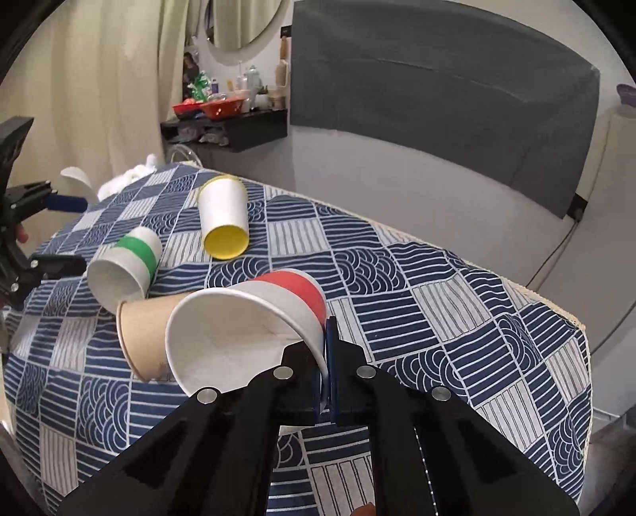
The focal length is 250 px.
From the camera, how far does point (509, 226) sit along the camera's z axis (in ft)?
2.152

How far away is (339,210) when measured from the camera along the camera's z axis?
1.207ft

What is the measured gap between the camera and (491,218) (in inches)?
27.12

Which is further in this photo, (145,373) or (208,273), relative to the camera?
(208,273)

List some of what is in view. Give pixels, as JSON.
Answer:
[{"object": "red band", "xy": [299, 289]}]

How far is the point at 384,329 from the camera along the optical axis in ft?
0.720

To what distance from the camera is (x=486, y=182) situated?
0.635 metres

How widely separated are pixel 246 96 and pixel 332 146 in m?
0.433

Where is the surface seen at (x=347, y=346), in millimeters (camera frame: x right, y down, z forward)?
(13, 34, 97)

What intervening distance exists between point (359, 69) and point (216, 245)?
81.1 centimetres

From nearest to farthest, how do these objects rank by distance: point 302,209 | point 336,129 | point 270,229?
point 270,229, point 302,209, point 336,129

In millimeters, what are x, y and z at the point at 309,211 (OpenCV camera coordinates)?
(-10, -79, 360)

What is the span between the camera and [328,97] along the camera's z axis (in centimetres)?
77.7

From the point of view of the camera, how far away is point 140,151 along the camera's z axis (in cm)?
89.7

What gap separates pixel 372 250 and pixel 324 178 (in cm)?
79.2

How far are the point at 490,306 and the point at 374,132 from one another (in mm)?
757

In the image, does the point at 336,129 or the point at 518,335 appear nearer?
the point at 518,335

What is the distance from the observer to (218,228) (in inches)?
9.63
